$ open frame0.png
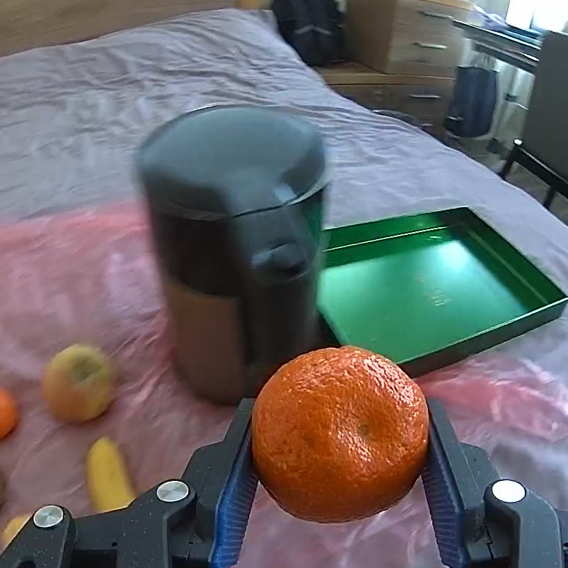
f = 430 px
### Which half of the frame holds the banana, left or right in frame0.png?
left

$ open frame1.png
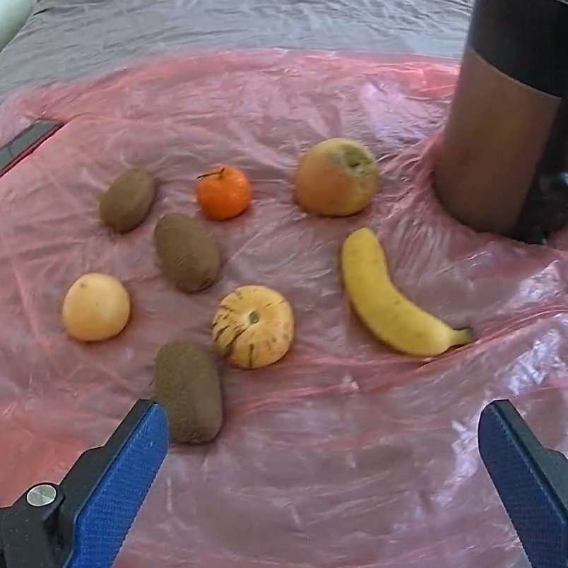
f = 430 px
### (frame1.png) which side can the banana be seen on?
right

